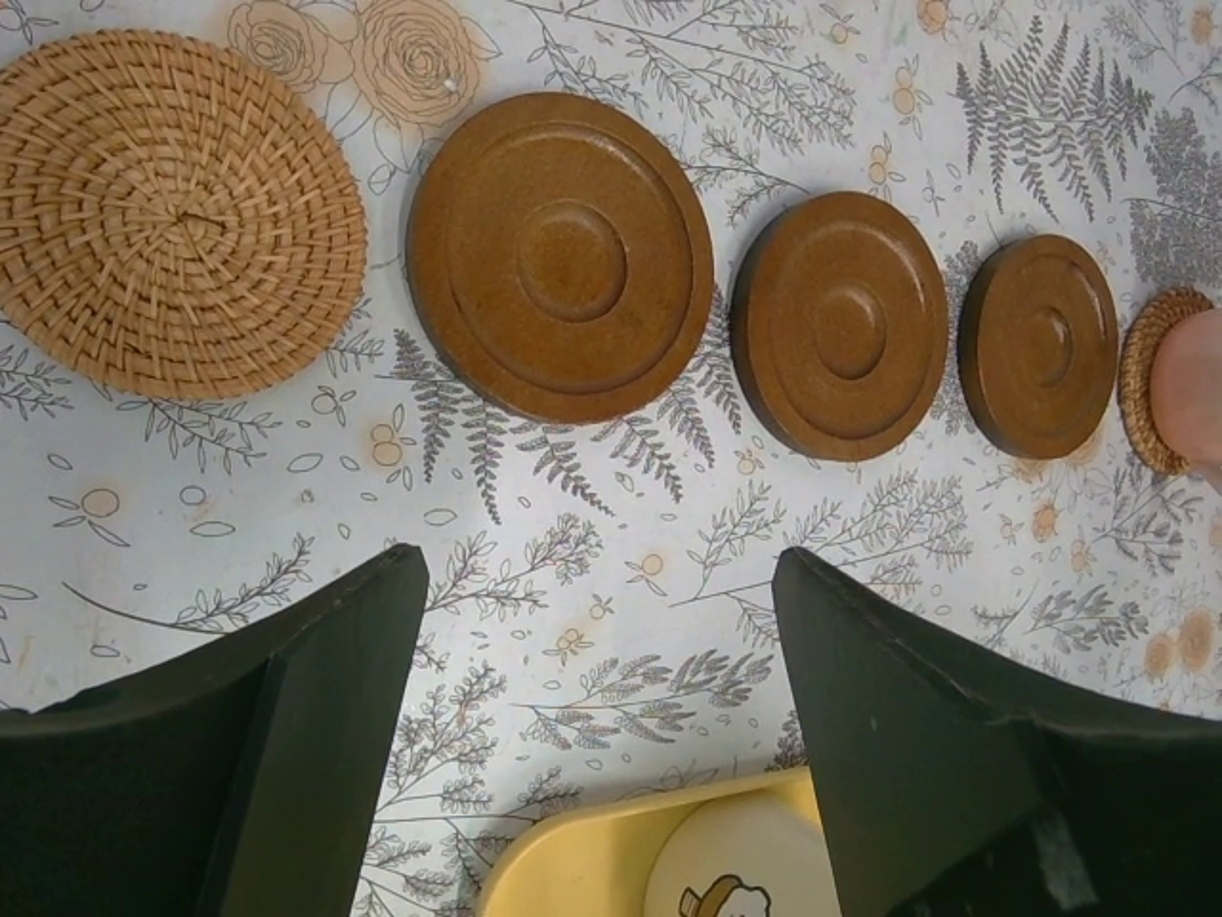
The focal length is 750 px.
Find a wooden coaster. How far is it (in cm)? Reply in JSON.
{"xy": [562, 249], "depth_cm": 25.1}
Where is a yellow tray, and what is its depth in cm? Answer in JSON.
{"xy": [592, 858], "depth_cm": 27.4}
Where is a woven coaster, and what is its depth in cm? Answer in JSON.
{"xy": [184, 218], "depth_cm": 20.1}
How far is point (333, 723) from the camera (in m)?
0.10
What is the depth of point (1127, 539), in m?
0.42
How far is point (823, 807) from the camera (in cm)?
11.9
